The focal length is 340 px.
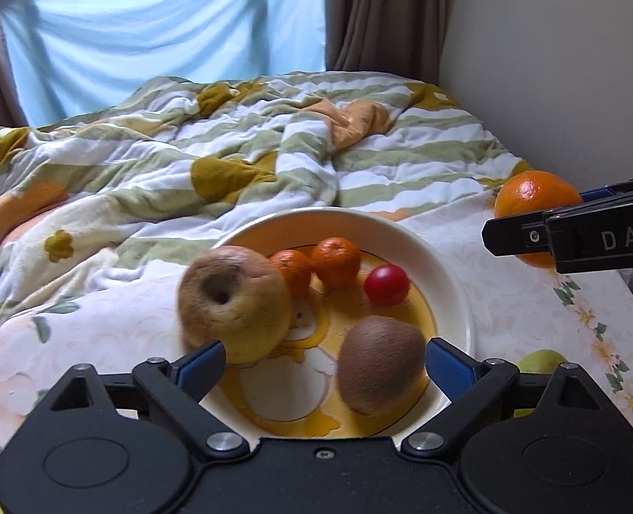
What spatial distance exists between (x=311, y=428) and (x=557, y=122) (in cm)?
95.3

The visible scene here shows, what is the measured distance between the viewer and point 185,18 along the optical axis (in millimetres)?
988

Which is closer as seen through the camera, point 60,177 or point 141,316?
point 141,316

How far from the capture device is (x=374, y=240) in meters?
0.272

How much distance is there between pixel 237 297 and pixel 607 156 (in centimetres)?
88.0

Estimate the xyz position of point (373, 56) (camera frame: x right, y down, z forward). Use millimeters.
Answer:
(216, -788, 1156)

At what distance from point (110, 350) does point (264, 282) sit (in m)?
0.149

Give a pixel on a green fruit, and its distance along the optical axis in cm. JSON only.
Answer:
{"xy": [540, 360], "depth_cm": 17.8}

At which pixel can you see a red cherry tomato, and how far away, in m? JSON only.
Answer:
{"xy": [385, 284], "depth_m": 0.233}

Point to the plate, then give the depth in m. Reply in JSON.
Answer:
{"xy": [455, 293], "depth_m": 0.223}

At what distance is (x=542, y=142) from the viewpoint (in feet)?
2.548

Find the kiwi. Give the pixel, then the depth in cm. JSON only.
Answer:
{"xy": [380, 365], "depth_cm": 17.6}

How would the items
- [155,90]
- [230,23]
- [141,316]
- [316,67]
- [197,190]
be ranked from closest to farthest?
[141,316] → [197,190] → [155,90] → [230,23] → [316,67]

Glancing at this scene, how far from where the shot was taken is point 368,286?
238mm

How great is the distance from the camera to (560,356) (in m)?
0.176

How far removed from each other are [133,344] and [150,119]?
2.555 feet

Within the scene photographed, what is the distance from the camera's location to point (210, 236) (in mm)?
558

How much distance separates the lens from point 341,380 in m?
0.183

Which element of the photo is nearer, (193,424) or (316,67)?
(193,424)

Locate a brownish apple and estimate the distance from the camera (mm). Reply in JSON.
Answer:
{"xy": [233, 301], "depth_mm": 183}

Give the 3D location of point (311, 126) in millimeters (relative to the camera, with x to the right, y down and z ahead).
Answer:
(-12, -280, 695)

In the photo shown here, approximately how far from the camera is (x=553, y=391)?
0.070m
